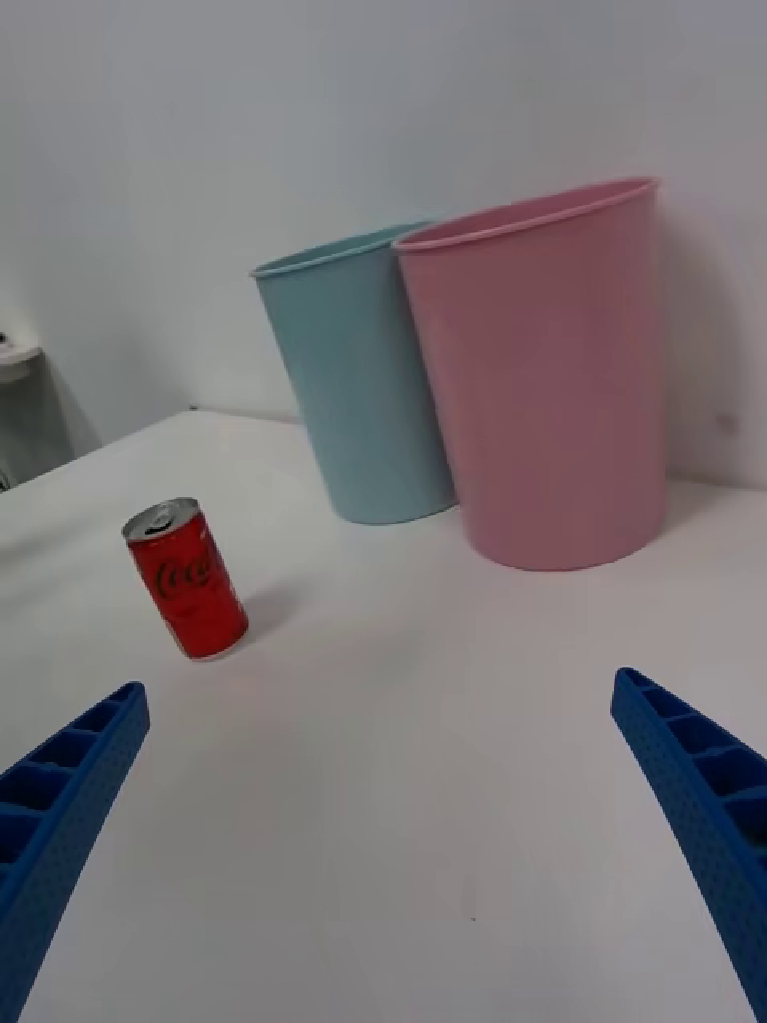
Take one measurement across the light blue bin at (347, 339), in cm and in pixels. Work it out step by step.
True size ~ 26.5 cm
Edge pixels: (333, 243), (402, 519)
Size in pixels = sqrt((402 - 333)**2 + (519 - 243)**2) = 284 px
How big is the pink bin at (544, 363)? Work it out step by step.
True size ~ 26.5 cm
Edge pixels: (523, 201), (608, 561)
Size in pixels = sqrt((608 - 523)**2 + (561 - 201)**2) = 370 px
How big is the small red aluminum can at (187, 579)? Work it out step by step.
True size ~ 10.9 cm
Edge pixels: (155, 505), (218, 652)
Size in pixels = sqrt((218 - 155)**2 + (652 - 505)**2) = 160 px
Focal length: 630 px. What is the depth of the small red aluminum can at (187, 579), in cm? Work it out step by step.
Depth = focal length * true size / size in pixels = 630 * 10.9 / 160 = 42.9 cm
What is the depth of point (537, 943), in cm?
23.0
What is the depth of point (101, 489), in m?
0.83
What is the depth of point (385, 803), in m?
0.30
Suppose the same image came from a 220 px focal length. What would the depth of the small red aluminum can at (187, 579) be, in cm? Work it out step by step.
Depth = focal length * true size / size in pixels = 220 * 10.9 / 160 = 15.0 cm
